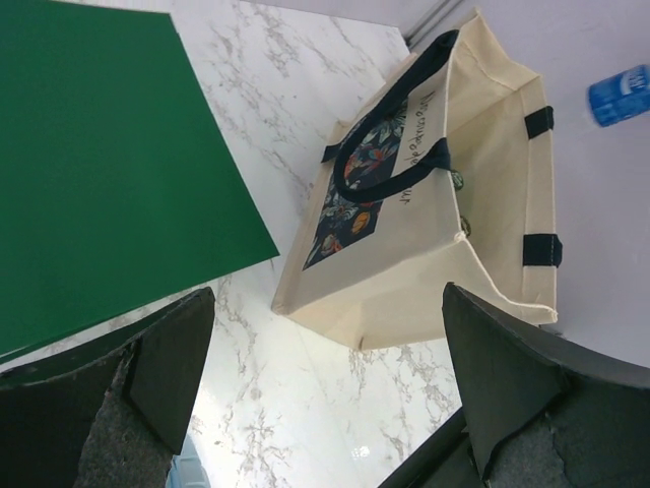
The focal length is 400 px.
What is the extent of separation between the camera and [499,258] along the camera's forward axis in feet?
1.33

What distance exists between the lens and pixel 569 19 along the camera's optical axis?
69.6 centimetres

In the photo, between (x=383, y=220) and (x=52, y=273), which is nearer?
(x=52, y=273)

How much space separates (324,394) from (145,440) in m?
0.41

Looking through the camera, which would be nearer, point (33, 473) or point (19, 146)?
point (33, 473)

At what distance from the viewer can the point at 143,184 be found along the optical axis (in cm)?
37.4

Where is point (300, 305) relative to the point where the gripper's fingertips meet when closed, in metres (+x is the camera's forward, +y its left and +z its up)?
(0.293, 0.032, -0.048)

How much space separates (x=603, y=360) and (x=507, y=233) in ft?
1.20

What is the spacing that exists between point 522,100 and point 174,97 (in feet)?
1.38

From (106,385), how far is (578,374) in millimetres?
88

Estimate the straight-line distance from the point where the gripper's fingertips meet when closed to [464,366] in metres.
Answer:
0.05

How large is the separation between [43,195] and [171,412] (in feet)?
0.95

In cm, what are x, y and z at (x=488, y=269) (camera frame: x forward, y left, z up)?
(40.8, -16.2, -2.5)

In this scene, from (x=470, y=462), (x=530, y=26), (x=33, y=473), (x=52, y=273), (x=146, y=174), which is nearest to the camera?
(x=33, y=473)

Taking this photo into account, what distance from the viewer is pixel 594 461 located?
6.6cm

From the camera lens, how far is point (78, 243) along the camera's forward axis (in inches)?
12.57

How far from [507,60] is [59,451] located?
53.6cm

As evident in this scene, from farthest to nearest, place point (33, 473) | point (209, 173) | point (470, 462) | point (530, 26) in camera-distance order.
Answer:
point (530, 26) → point (470, 462) → point (209, 173) → point (33, 473)

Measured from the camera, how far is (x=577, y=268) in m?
0.79

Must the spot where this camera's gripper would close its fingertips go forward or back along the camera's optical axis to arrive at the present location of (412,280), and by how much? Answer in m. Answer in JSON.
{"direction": "forward", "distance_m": 0.185}

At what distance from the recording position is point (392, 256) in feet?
1.09

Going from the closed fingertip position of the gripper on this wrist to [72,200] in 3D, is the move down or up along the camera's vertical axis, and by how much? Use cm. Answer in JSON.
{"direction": "up", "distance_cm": 5.6}

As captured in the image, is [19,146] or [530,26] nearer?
[19,146]

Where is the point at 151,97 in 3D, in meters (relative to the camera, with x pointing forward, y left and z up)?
(0.414, 0.187, 0.155)

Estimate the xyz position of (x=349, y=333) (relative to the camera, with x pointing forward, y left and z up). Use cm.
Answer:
(48.7, -2.3, -10.8)

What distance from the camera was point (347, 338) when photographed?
0.50m

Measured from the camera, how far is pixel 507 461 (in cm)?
9.4
